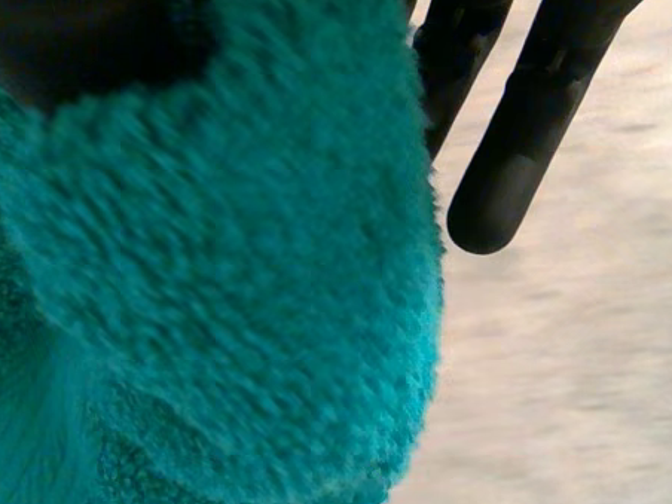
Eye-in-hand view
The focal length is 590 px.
Q: Can you estimate how far the spot at pixel (546, 449) is from the spot at pixel (483, 440) in centimetres?
A: about 4.7 cm
Q: Does the camera see the spot at pixel (623, 136) at a greater distance than the spot at pixel (546, 449)? (yes/no)
A: yes
Q: From the camera's point of view, is the spot at pixel (585, 195) more than 30 cm away? (yes/no)
A: yes
Q: The spot at pixel (550, 475) is less than 70 cm from camera, true? (yes/no)
A: yes
Q: Tell me the distance from the viewpoint to the spot at pixel (483, 440). Use centimetres.
A: about 47.5 cm
Q: Tell me the distance from the camera to the spot at pixel (558, 205). Use centimetres.
A: about 52.6 cm
Q: what depth is the spot at pixel (643, 304) at
Use centimetres.
A: about 48.7 cm
